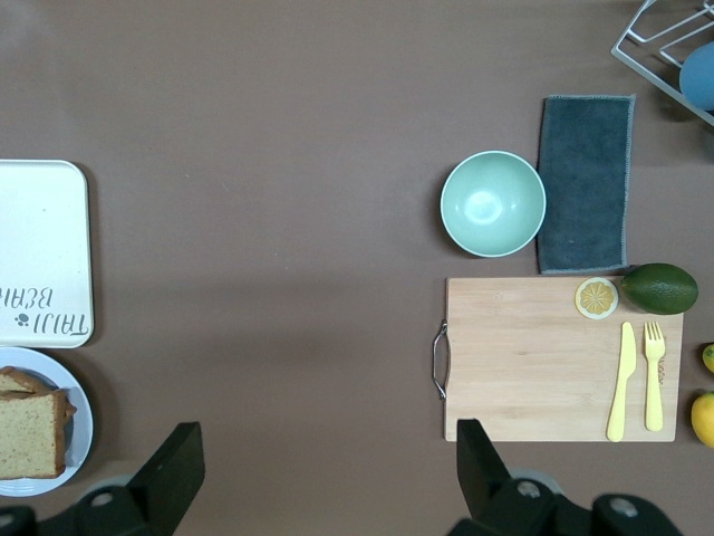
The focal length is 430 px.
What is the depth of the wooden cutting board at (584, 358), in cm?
60.8
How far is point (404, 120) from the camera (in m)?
0.587
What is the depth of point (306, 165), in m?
0.595
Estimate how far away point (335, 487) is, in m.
0.635
